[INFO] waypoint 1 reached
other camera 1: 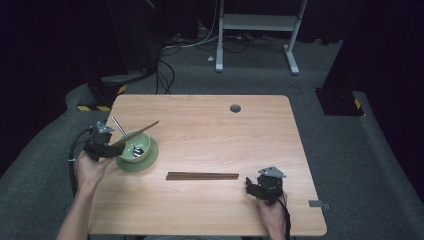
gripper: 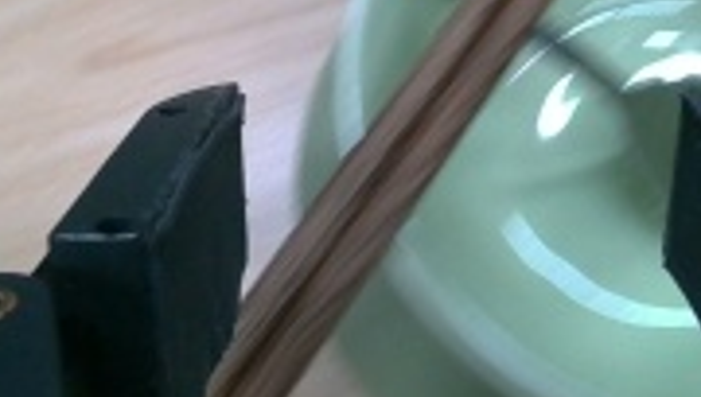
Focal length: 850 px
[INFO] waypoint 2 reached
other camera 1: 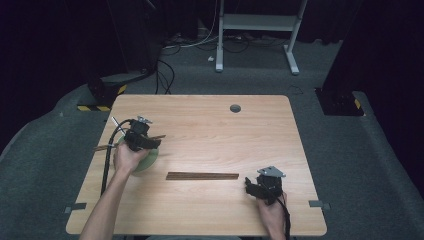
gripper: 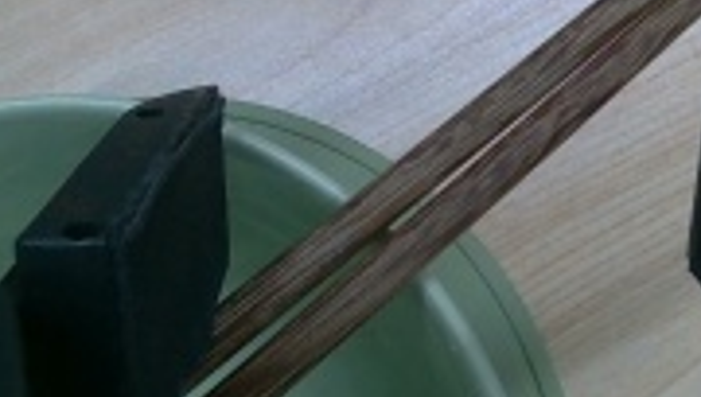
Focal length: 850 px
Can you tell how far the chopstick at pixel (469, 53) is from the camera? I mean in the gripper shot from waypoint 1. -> 13.8cm
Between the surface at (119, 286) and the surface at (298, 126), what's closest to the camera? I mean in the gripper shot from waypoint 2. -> The surface at (119, 286)
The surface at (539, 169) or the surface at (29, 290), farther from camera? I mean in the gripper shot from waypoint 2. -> The surface at (539, 169)
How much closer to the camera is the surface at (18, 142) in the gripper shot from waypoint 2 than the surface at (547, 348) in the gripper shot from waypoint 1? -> 5.4cm
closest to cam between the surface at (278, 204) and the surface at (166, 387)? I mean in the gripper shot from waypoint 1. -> The surface at (166, 387)
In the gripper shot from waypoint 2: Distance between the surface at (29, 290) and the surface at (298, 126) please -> 10.6cm
